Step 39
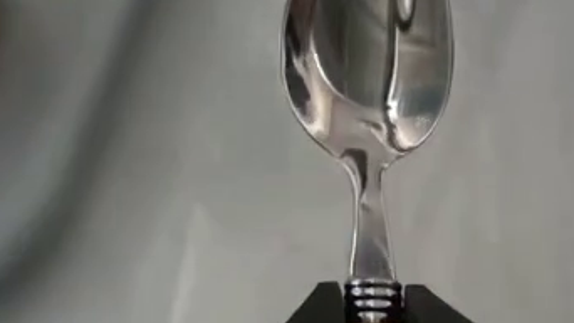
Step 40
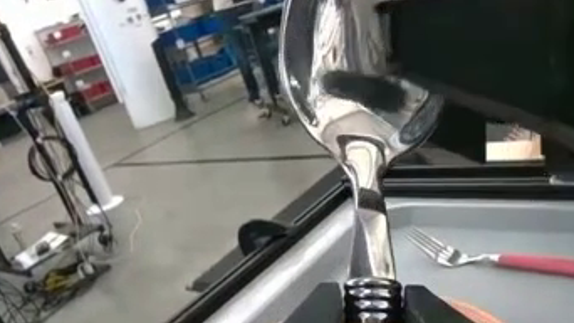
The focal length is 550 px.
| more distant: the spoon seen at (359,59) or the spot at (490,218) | The spot at (490,218). |
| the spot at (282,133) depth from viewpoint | 4850 millimeters. |
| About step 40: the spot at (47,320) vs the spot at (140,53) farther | The spot at (140,53). |
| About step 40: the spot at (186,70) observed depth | 5846 millimeters. |
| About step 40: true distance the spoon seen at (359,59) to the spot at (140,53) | 6006 millimeters. |
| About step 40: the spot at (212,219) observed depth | 3513 millimeters. |
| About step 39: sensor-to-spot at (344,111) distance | 108 millimeters. |
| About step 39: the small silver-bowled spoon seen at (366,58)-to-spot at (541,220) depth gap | 115 millimeters. |
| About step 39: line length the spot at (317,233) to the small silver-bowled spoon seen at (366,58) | 116 millimeters. |
